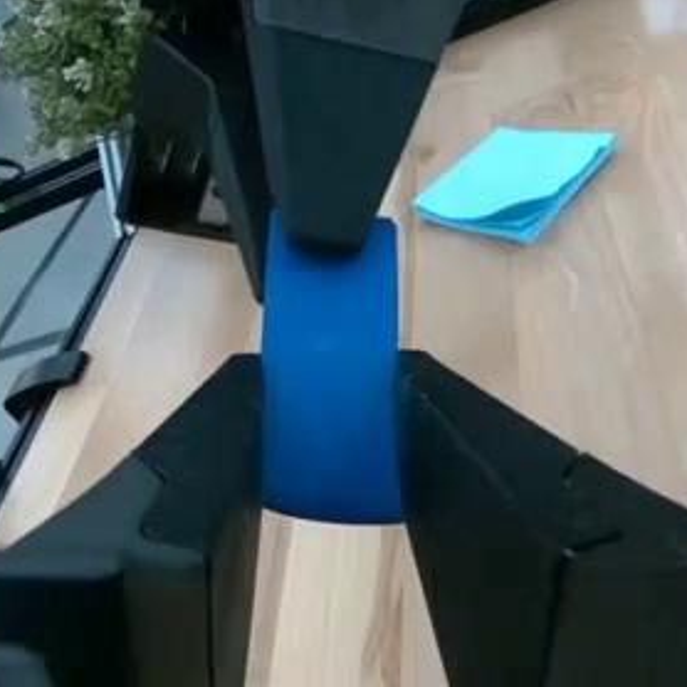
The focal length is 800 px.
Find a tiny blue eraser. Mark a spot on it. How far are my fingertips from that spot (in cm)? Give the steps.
Where the fingertips would meet: at (323, 383), depth ≈ 10.9 cm
Tiny blue eraser: at (332, 295), depth ≈ 11.4 cm
Forward = object depth − fingertip depth = 11.4 − 10.9 = 0.5 cm
Right of the fingertips ≈ 0.2 cm
Down from the fingertips ≈ -1.2 cm
Distance = √(forward² + right² + down²) = √(0.5² + 0.2² + (-1.2)²) = 1.3 cm
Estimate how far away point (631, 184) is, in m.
0.37
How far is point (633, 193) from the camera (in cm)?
36.1
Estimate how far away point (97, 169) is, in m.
0.73
